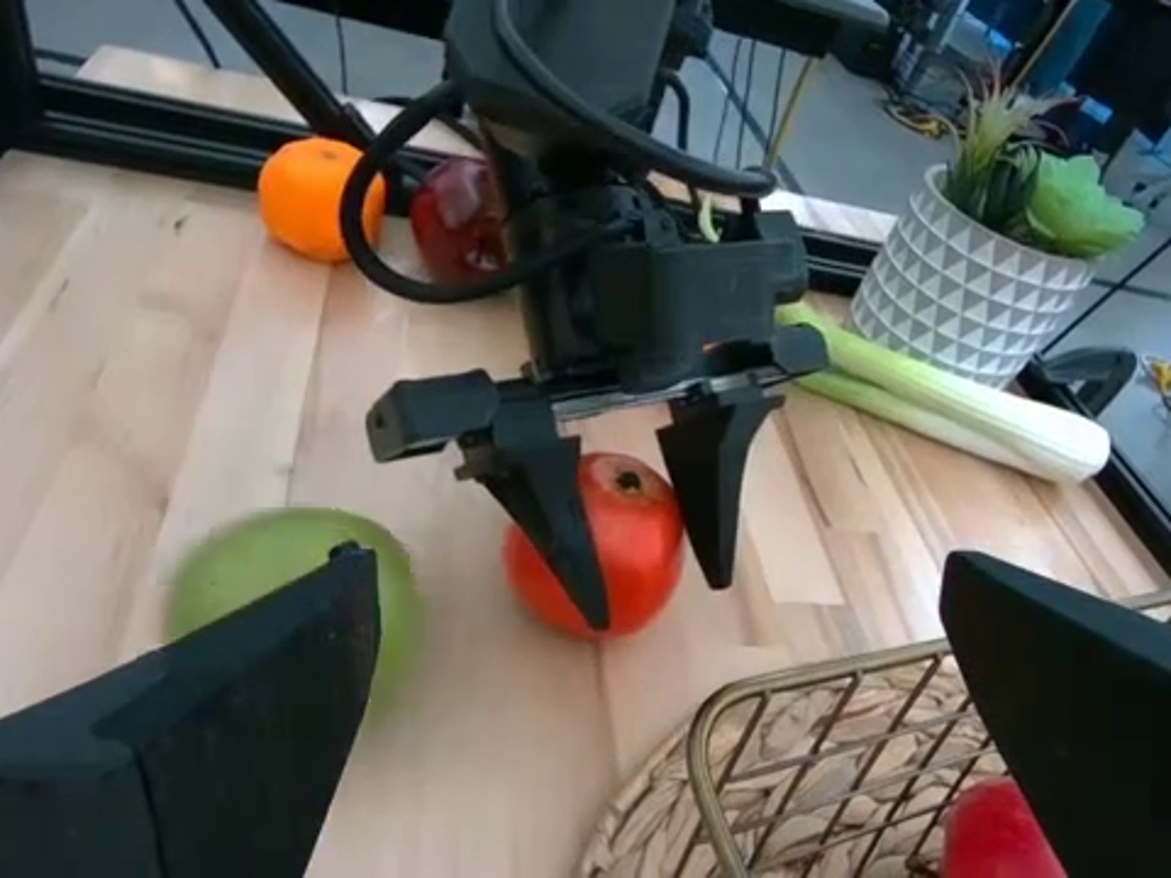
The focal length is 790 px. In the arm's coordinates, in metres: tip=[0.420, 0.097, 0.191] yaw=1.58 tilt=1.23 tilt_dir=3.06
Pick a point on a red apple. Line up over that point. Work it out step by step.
Red apple: at (640, 542)
Going straight down, the gripper lands: below the image
Error right in the image ≈ 0.042 m
Error up in the image ≈ 0.140 m
Image right, in the arm's axes = (cos(yaw), sin(yaw)) = (cos(1.58), sin(1.58)) = (-0.009, 1.000)
Image up, in the arm's axes = (-sin(yaw), cos(yaw)) = (-1.000, -0.009)
Move = error right * image right + error up * image up = 0.042 * (-0.009, 1.000) + 0.140 * (-1.000, -0.009) = (-0.140, 0.041) m
Goal = tip + move = (0.420, 0.097) + (-0.140, 0.041) = (0.280, 0.138) m
Distance to move = sqrt((-0.140)^2 + 0.041^2) = 0.146 m
Lined up before moving (within 0.02 m)? 0.146 >= 0.02, so no
